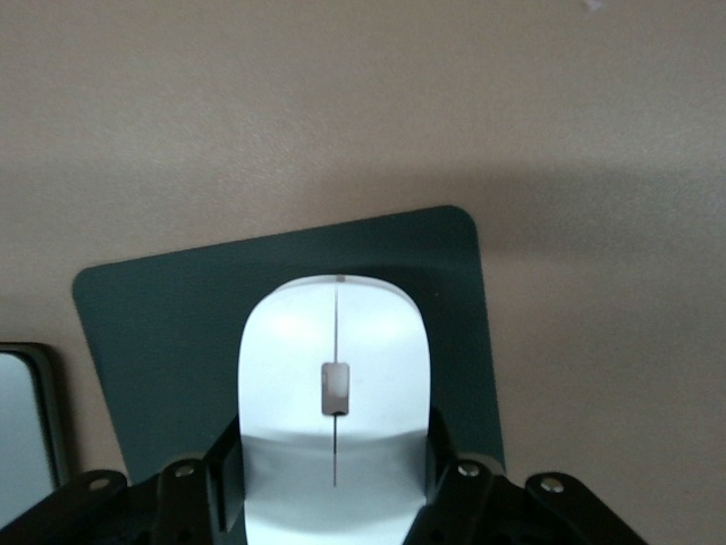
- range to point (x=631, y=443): 17.4 centimetres
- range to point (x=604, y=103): 15.1 centimetres
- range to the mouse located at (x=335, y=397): 12.8 centimetres
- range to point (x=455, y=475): 11.3 centimetres
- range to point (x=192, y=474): 11.2 centimetres
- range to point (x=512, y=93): 15.2 centimetres
